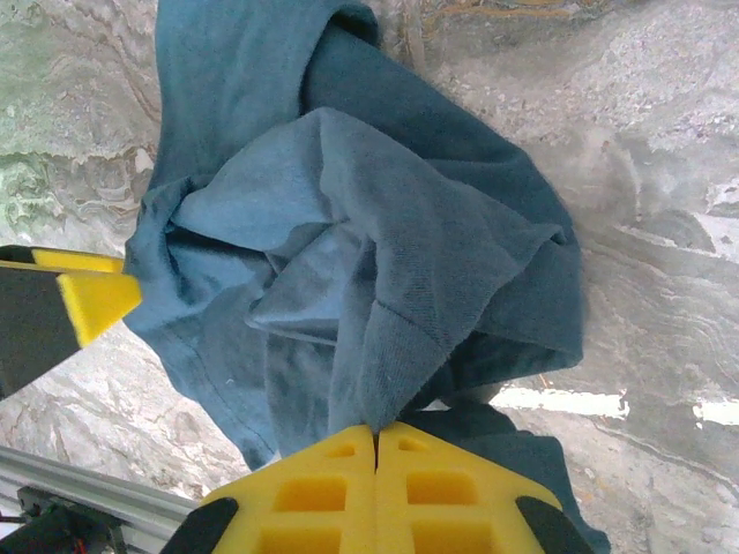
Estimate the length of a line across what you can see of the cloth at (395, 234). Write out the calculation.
True span ≈ 22.0 cm
Edges: (134, 234), (573, 234)
Span in pixels = 573 − 134 = 439 px
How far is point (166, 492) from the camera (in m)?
0.416
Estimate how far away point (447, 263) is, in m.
0.117
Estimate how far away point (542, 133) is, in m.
0.204
